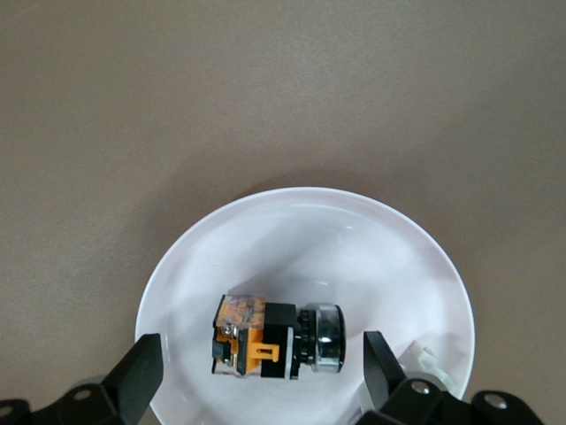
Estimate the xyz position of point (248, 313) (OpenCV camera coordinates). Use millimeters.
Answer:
(-19, 53, 183)

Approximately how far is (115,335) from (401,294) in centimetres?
17.4

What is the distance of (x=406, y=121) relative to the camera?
0.183 meters

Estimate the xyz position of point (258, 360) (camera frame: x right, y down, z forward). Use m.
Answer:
(-0.013, 0.074, 0.173)

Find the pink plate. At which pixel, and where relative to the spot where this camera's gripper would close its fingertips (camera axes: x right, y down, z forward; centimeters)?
(291, 231), offset (1.4, -5.0, 2.5)

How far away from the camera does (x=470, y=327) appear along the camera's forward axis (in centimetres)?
18.8

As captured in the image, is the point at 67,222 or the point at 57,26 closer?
the point at 57,26

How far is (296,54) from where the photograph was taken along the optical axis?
0.578 ft

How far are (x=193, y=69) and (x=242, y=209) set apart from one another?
77mm

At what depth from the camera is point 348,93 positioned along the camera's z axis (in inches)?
7.09

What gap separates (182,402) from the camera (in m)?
0.205

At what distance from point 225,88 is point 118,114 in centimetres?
5.9

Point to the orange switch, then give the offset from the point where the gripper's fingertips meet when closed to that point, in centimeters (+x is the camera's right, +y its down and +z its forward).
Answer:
[264, 341], offset (0.1, 0.4, 0.7)

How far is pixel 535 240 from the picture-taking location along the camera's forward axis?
0.642ft

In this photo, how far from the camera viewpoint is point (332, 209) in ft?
0.603

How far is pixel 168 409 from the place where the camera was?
0.201 m

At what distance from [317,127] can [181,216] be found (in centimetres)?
9.0
